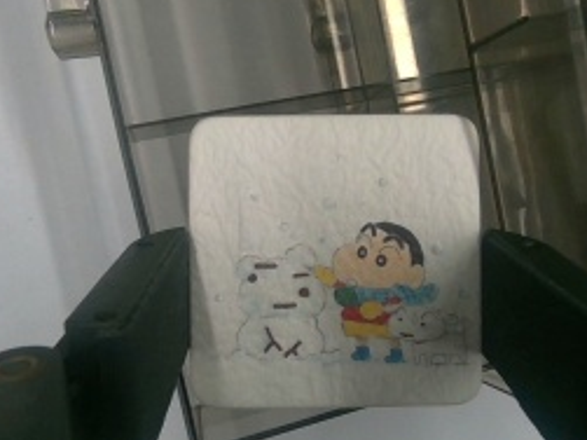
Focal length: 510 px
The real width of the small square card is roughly 0.048m.
